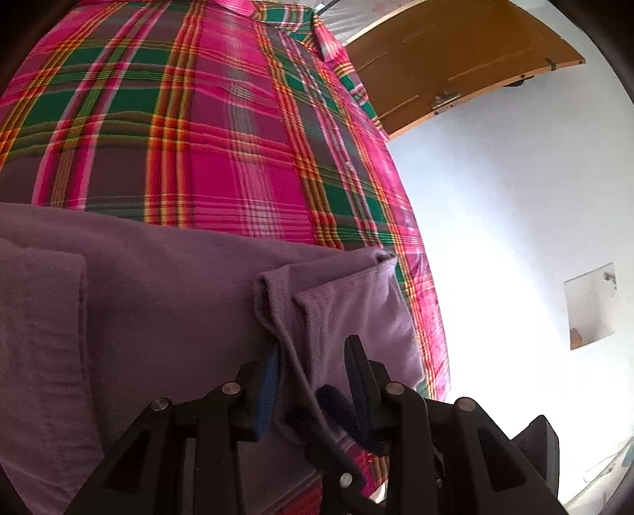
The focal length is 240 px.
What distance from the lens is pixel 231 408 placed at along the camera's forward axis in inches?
2.78

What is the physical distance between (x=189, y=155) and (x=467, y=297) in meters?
1.446

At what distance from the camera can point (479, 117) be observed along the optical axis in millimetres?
912

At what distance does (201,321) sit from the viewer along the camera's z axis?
0.342 feet

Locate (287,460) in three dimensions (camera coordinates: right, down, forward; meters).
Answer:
(-0.016, 0.107, 0.114)

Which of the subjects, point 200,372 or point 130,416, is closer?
point 130,416

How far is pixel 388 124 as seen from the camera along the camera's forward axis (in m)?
1.059

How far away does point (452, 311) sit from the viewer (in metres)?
1.270

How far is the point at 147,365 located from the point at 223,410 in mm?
45

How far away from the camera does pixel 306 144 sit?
0.226 meters

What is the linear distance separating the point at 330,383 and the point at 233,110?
227mm

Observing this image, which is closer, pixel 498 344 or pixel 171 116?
pixel 171 116

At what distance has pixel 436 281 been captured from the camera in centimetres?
131.6

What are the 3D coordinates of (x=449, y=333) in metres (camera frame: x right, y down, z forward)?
(0.826, 0.334, 1.295)

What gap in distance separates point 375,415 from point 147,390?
92mm

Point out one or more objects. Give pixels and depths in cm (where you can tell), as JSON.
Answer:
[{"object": "purple garment", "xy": [159, 301], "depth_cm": 9.0}, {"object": "brown wooden door", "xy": [455, 60]}, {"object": "white wall", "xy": [514, 198], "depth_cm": 90.9}]

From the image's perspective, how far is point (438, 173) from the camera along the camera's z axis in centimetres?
118.6

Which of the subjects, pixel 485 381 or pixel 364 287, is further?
pixel 485 381
